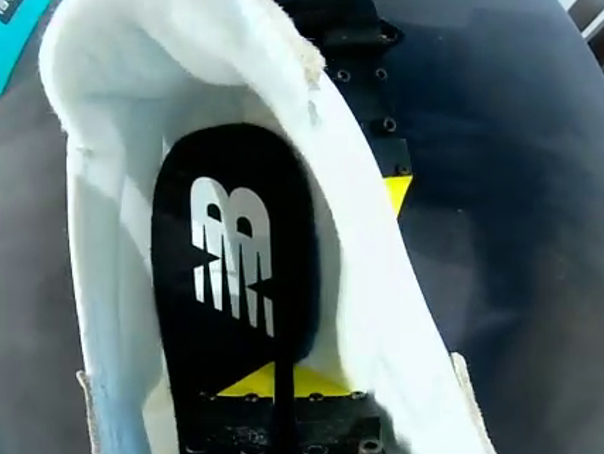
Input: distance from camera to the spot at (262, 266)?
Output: About 4 inches.
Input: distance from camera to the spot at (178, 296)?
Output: About 4 inches.
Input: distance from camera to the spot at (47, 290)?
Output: About 5 inches.
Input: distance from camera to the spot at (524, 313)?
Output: About 5 inches.
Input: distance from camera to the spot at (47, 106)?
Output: About 6 inches.
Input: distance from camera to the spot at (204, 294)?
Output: About 4 inches.
